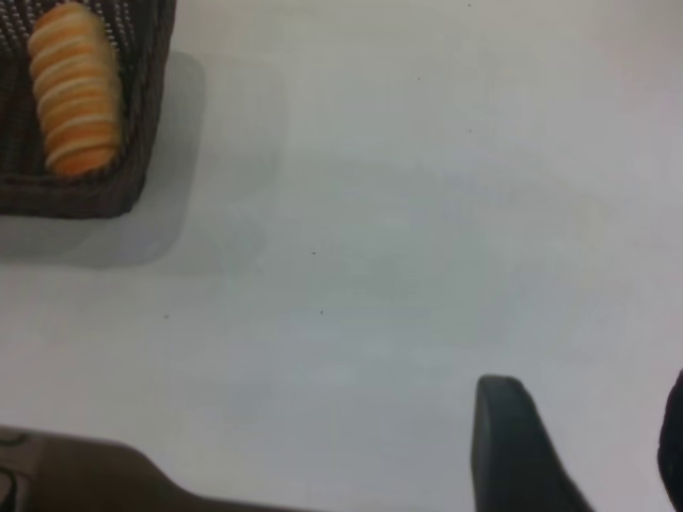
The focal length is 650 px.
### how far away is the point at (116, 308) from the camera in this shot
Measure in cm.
roughly 44.7 cm

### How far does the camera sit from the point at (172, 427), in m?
roughly 0.413 m

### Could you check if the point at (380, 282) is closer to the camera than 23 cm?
no

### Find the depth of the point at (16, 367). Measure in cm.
roughly 43.0 cm

